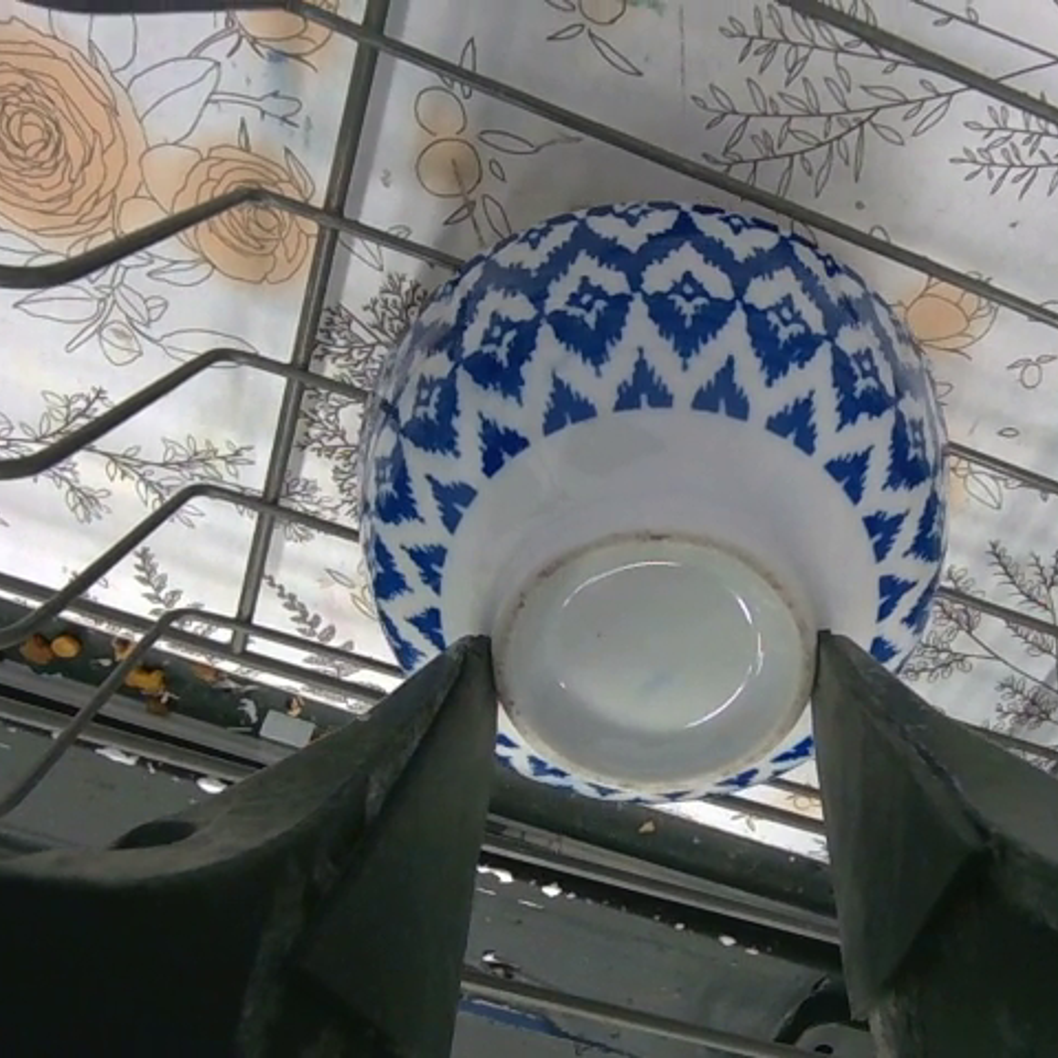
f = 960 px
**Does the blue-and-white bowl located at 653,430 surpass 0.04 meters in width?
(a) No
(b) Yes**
b

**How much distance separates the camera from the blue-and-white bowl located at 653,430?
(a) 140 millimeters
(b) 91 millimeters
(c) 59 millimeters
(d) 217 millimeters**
a

